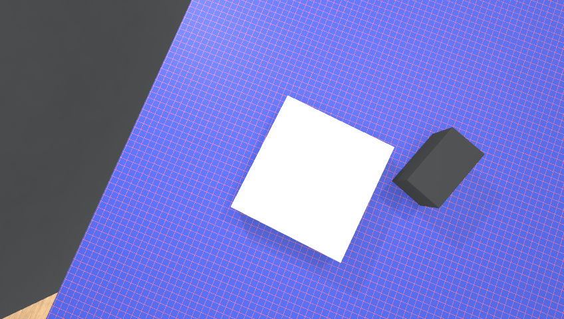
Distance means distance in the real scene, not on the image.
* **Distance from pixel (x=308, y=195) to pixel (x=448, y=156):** 0.24 metres
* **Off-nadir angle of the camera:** 5 degrees
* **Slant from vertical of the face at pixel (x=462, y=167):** 90 degrees
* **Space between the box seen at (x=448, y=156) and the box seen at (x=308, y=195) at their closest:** 0.04 metres
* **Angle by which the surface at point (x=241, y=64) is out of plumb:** 90 degrees
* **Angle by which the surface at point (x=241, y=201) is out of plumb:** 90 degrees
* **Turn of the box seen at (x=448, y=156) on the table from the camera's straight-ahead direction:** 42 degrees
